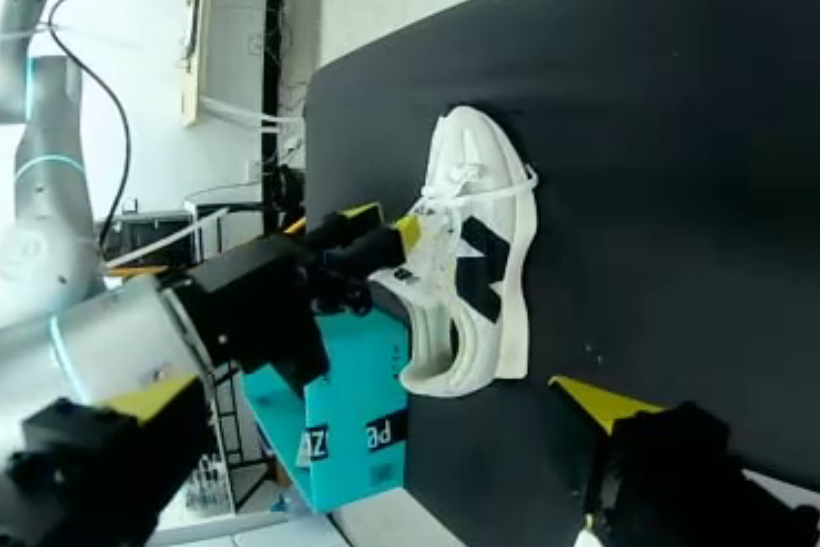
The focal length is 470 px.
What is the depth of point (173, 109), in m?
3.006
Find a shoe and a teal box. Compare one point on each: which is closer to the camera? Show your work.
Shoe: pixel (470, 226), depth ≈ 42.0 cm
Teal box: pixel (337, 437), depth ≈ 59.6 cm
Comparison: 42.0 < 59.6
Closer: shoe
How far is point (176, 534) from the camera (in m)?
2.678
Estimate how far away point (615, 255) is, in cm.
35.0
